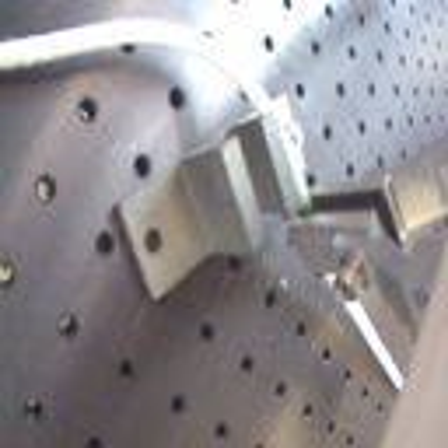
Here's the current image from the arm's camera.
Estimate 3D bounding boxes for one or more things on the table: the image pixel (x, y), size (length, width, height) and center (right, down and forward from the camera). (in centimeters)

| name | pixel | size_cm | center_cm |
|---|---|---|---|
| silver metal bracket | [208, 204] | [3.4, 2.8, 2.8] | [-1.1, 0.0, 11.9] |

